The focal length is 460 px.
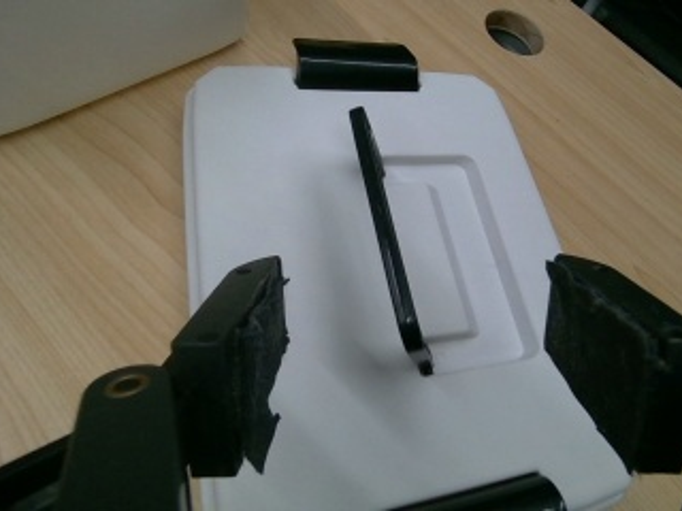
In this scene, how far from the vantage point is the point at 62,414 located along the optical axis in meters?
0.187

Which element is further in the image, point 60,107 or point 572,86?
point 572,86

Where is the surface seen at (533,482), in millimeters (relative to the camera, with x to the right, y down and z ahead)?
(73, 86, 170)

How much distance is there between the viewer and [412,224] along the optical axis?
22.4 centimetres

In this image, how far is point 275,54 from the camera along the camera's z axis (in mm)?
291

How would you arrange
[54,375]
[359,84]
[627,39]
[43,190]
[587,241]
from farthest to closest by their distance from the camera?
[627,39], [587,241], [359,84], [43,190], [54,375]

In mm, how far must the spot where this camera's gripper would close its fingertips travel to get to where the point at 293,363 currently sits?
86

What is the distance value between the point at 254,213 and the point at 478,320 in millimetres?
112

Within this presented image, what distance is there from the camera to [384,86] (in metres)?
0.256

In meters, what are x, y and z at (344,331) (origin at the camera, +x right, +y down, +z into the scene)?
(0.002, 0.031, 0.191)

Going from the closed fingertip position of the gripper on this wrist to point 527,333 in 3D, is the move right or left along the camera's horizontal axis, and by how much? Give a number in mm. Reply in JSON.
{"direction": "right", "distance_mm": 68}

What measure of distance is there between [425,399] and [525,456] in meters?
0.046

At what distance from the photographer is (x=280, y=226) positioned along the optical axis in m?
0.207

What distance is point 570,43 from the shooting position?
36.1 centimetres

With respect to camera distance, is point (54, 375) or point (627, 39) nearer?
point (54, 375)

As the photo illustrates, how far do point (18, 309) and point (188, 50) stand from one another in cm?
15.7

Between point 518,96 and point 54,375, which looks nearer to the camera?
point 54,375

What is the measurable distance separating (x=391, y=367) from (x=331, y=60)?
0.162 meters

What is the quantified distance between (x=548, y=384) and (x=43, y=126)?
0.881ft

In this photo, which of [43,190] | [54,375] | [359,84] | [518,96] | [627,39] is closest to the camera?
[54,375]

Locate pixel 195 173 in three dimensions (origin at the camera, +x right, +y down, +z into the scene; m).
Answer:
(-0.065, -0.037, 0.214)

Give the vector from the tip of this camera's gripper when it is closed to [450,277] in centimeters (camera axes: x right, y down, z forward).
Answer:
(3.4, 0.4, 10.4)

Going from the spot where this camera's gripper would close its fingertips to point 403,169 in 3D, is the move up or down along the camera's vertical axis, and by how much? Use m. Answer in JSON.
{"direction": "up", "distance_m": 0.051}

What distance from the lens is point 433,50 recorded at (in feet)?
1.058

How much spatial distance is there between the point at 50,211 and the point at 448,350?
19.0 cm

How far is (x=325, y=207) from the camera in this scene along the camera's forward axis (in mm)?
216

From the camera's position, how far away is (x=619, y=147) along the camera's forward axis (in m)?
0.317
